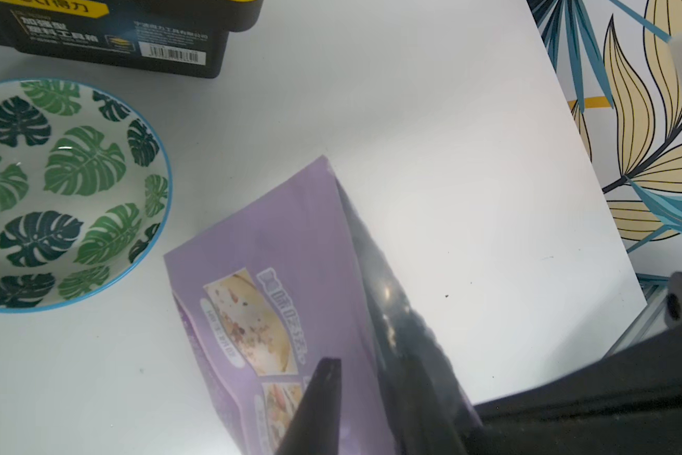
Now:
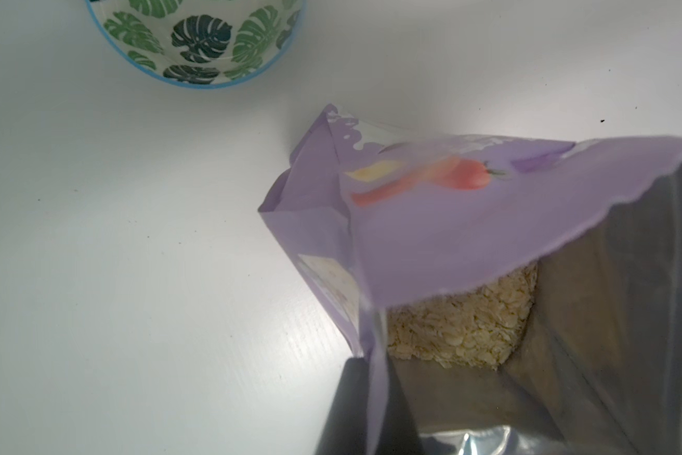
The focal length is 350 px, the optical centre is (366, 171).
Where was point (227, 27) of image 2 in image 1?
[77, 223]
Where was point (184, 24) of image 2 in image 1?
[21, 221]
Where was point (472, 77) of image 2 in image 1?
hidden
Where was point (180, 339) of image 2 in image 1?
out of view
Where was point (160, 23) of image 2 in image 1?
out of view
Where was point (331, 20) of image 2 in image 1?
[200, 213]
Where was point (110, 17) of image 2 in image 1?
out of view
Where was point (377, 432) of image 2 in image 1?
on the gripper
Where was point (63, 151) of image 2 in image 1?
out of view
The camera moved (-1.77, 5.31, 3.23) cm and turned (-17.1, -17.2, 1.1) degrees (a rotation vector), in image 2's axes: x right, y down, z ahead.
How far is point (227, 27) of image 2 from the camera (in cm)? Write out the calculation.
Match in image 1: (77, 223)
Lens distortion: small, but non-square pixels can throw off triangulation
Depth by eye ≈ 24.6 cm
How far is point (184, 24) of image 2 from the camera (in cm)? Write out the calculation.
Match in image 1: (21, 221)
Lens distortion: small, but non-square pixels can throw off triangulation
Depth by eye ≈ 24.0 cm
